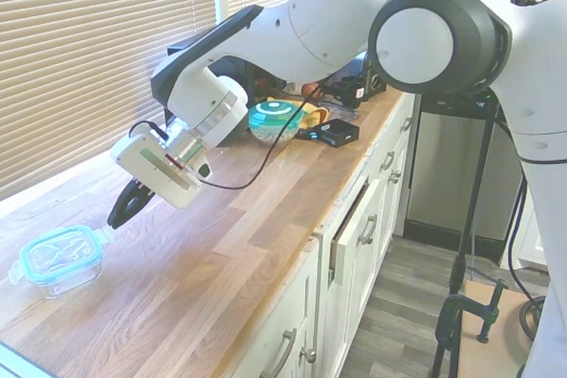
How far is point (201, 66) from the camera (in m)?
0.647
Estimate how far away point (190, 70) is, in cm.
65.7
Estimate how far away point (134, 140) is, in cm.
74.7
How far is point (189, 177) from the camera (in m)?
0.842
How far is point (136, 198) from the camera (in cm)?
80.6
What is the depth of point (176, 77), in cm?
67.3
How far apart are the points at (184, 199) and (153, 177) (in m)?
0.092
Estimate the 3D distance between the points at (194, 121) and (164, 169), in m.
0.149
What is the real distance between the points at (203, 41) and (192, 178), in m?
0.308
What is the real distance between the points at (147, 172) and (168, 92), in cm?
17.3
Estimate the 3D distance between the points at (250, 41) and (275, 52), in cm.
4.0
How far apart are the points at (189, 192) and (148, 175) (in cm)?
10.6
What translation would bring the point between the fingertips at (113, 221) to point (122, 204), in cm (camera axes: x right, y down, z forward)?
2.0, -3.2, -1.3
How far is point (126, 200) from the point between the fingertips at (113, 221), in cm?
5.2
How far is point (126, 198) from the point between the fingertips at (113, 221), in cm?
5.4
